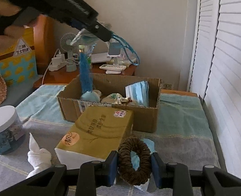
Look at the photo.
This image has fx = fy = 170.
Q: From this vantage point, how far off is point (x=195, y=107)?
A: 42.1 cm.
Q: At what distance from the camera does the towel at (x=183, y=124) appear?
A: 34.9 cm.
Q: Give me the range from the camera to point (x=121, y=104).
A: 32.1 cm.
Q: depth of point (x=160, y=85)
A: 38.2 cm.
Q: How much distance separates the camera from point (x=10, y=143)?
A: 30.2 cm.
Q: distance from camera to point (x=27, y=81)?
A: 86.2 cm.
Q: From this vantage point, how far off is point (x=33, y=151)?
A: 25.5 cm.
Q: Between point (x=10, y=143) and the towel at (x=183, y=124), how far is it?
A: 39.2 cm.
